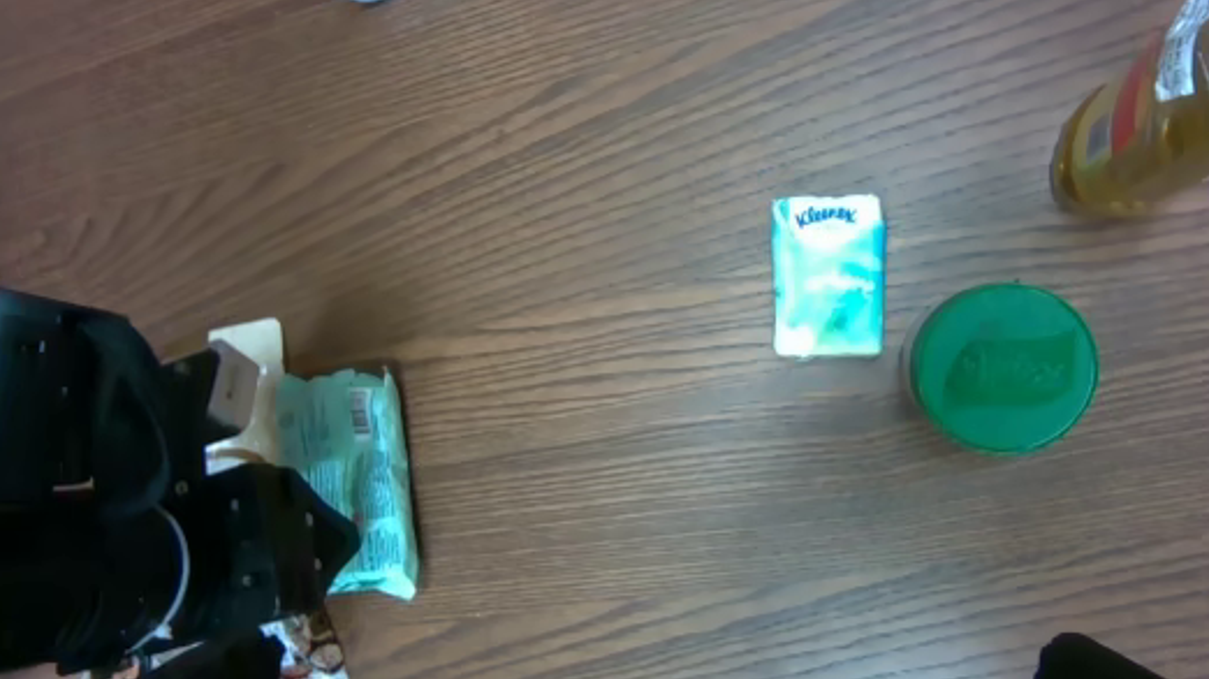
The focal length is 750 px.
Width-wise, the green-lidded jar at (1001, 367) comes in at 6.9 cm.
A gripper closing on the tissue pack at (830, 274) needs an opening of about 5.1 cm.
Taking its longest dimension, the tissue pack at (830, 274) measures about 7.4 cm.
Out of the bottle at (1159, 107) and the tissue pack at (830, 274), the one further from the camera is the tissue pack.
